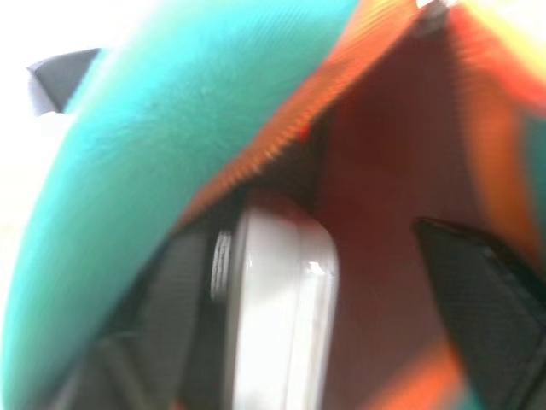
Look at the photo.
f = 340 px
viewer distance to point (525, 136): 6.5 cm.
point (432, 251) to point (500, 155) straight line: 2.9 cm.
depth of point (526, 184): 6.9 cm.
